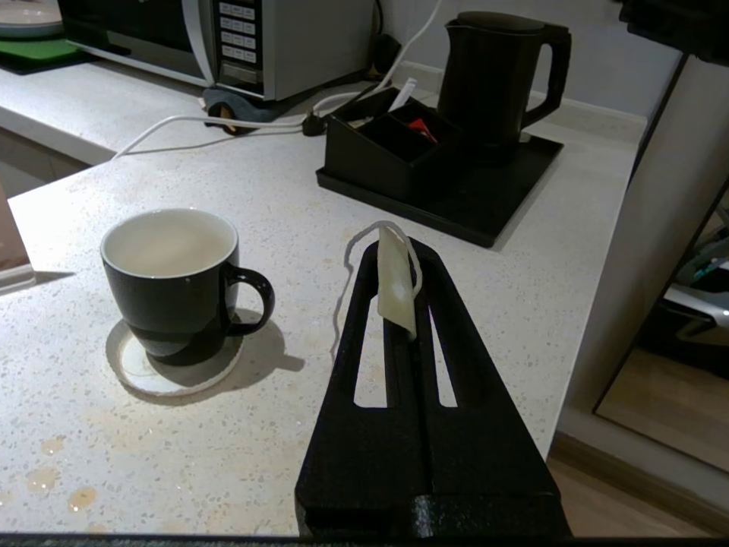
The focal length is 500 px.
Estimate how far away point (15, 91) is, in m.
0.804
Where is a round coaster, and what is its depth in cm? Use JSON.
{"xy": [162, 381], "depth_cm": 37.3}
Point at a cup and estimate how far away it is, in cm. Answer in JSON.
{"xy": [169, 249], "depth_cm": 37.1}
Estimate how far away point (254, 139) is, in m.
0.735
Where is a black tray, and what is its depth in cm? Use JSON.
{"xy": [473, 202], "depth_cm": 61.7}
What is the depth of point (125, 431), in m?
0.338
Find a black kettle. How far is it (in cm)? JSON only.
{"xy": [497, 39], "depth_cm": 63.0}
